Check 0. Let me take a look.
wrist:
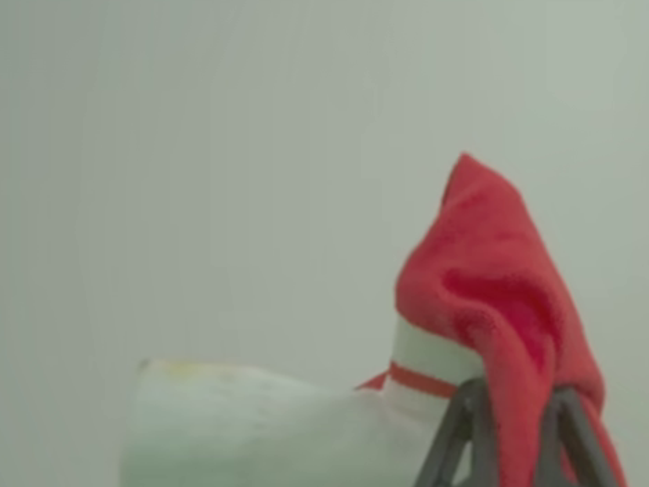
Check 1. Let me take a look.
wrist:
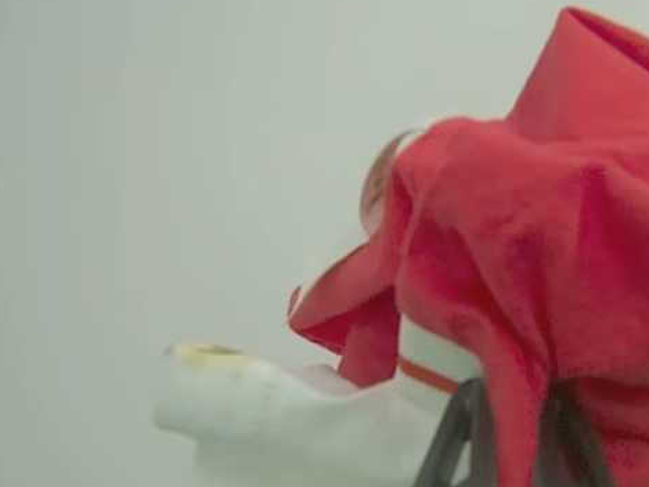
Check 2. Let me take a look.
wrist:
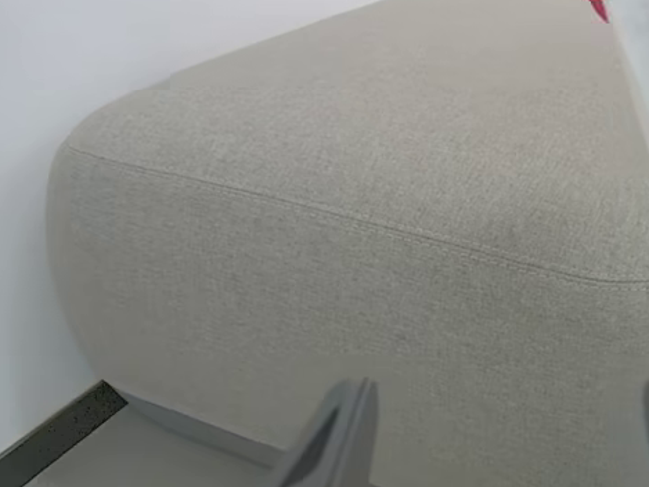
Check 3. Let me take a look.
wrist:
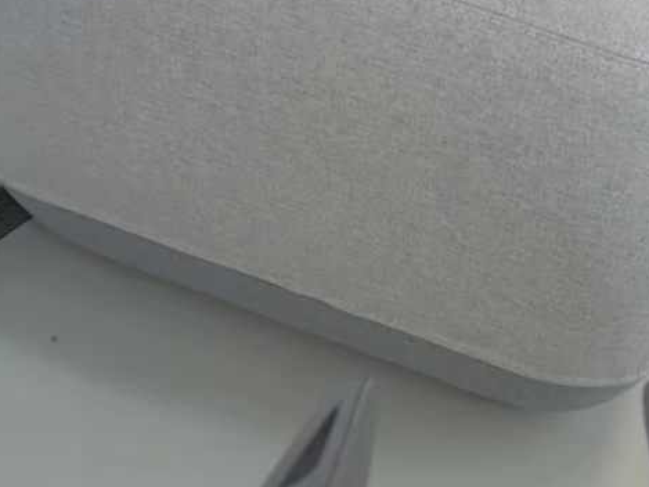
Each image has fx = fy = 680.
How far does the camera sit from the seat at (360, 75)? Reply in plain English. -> The camera is 0.383 m from the seat at (360, 75).
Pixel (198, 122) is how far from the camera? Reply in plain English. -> Depth: 0.453 m.
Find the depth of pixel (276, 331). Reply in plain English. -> Estimated at 0.630 m.
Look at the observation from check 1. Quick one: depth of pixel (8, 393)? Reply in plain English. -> It's 0.538 m away.
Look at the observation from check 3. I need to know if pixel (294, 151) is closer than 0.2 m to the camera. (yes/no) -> No
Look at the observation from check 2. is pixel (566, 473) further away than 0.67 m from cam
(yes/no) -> No
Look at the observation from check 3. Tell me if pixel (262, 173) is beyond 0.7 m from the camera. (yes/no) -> No
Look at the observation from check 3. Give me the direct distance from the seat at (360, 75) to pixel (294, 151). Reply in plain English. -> The distance is about 0.067 m.
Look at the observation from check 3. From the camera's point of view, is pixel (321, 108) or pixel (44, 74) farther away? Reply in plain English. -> Probably pixel (44, 74).
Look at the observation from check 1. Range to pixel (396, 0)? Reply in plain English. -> I'd estimate 0.681 m.
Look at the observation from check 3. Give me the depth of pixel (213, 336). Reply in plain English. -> Estimated at 0.626 m.
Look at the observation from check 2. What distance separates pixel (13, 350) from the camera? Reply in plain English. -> Its depth is about 0.706 m.
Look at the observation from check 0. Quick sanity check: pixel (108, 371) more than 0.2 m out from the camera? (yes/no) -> Yes
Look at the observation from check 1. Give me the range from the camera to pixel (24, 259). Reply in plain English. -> Depth: 0.542 m.
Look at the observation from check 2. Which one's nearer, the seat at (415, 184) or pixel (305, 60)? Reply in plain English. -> The seat at (415, 184) is closer to the camera.
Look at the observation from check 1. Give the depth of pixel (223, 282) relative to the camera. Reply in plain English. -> 0.613 m.
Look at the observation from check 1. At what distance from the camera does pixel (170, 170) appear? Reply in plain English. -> It's roughly 0.589 m from the lens.
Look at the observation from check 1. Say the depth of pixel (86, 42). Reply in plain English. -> Approximately 0.555 m.
